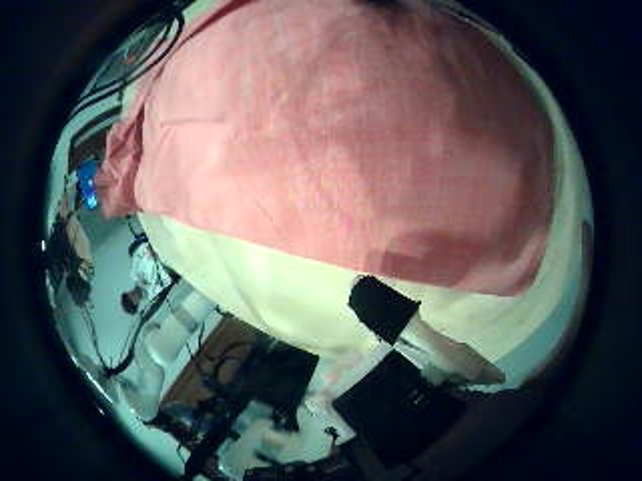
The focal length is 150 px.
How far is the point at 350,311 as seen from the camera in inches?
5.48

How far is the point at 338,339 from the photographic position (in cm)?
18.7

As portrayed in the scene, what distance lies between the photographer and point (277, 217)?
3.49 inches

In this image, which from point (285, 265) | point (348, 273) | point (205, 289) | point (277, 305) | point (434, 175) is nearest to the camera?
point (434, 175)

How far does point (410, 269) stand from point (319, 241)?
2.09 inches

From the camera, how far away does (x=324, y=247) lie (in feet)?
0.289

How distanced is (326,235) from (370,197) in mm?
32

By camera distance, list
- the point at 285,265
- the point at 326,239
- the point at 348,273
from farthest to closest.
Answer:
1. the point at 285,265
2. the point at 348,273
3. the point at 326,239

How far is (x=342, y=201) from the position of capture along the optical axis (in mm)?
70

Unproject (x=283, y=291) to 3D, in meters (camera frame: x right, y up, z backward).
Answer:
(-0.036, -0.062, -0.162)

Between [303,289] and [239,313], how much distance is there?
0.840 feet

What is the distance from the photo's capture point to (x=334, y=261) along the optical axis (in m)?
0.090

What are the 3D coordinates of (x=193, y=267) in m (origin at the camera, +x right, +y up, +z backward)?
(-0.266, -0.068, -0.269)

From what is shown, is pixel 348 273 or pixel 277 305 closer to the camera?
pixel 348 273

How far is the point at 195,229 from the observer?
6.80 inches

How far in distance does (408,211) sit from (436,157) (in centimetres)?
2.6

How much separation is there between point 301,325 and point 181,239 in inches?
10.18

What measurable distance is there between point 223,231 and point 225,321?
6.080 feet

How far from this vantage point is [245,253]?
0.493 feet

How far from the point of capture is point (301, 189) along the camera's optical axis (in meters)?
0.073

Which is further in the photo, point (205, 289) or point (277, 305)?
point (205, 289)

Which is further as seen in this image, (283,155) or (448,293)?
(448,293)

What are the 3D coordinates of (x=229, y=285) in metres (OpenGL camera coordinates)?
(-0.142, -0.082, -0.223)
